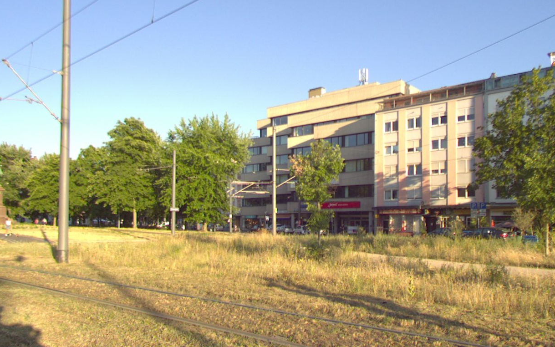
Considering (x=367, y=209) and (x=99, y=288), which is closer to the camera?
(x=99, y=288)

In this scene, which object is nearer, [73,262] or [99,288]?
[99,288]

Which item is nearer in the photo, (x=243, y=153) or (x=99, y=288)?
(x=99, y=288)

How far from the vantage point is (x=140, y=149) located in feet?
216

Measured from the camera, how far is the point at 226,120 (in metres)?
64.6

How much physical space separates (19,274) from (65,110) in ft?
21.1

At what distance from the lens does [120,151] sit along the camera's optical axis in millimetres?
64643

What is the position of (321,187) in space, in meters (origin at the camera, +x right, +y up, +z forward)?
(1.64, -0.51, 16.93)

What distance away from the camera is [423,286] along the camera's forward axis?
34.1 feet

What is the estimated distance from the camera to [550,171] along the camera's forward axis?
1614 centimetres

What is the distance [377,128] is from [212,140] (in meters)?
22.5

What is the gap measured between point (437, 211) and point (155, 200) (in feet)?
134

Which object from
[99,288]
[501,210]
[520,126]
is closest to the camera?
[99,288]

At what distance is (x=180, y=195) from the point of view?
60.1 meters

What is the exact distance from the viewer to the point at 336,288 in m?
10.6

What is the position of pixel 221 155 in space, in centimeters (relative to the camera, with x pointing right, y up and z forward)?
(-770, 231, 6291)

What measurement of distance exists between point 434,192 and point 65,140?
4692 cm

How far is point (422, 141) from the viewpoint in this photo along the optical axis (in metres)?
57.0

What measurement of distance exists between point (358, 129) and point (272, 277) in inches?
2335

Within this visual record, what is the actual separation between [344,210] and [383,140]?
1425 cm

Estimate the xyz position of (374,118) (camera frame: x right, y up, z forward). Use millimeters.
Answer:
(13199, 7141, 61964)

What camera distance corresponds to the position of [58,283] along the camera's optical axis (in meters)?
11.7

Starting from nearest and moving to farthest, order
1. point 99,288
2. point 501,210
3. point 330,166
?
point 99,288 → point 330,166 → point 501,210
